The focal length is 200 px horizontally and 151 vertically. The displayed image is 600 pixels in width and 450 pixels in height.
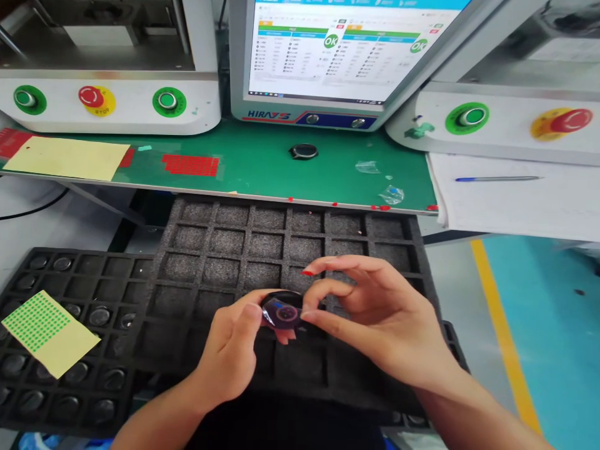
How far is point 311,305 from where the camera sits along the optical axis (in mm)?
174

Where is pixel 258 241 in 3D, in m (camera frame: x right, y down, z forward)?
(-0.073, 0.039, 0.353)

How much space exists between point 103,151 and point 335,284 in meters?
0.464

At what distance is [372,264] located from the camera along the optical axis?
172mm

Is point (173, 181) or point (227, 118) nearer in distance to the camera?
point (173, 181)

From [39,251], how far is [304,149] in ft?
2.308

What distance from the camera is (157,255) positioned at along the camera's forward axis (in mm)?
277

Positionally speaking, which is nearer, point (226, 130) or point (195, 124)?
point (195, 124)

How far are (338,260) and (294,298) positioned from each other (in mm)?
68

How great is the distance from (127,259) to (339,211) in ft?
1.619

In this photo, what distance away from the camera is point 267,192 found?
1.111 feet

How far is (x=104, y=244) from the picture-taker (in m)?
0.622

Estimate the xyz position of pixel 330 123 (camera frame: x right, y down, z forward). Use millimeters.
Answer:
(49, -245, 402)

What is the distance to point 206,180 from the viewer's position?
12.44 inches

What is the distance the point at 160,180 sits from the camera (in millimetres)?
292

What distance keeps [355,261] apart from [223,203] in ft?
0.873

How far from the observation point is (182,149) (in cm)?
32.7

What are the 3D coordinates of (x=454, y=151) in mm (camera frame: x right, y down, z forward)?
(255, -173, 468)

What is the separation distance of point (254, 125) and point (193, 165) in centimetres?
17.8

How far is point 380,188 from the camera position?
39.7cm
